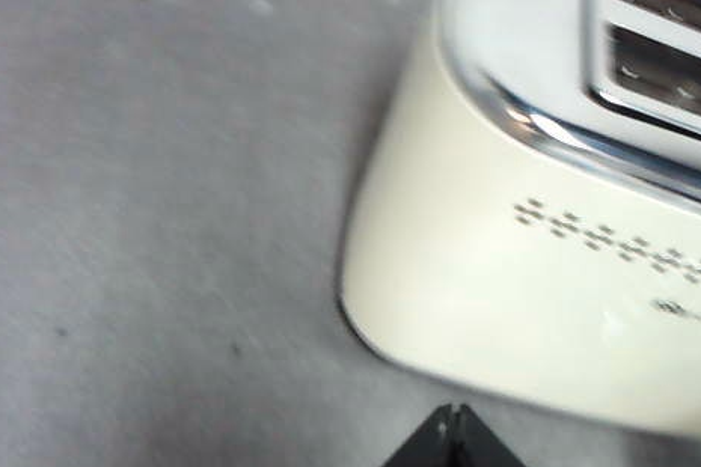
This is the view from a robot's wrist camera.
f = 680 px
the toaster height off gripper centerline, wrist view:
1.8 centimetres up
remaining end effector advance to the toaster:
9.9 centimetres
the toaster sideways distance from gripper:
5.9 centimetres to the right
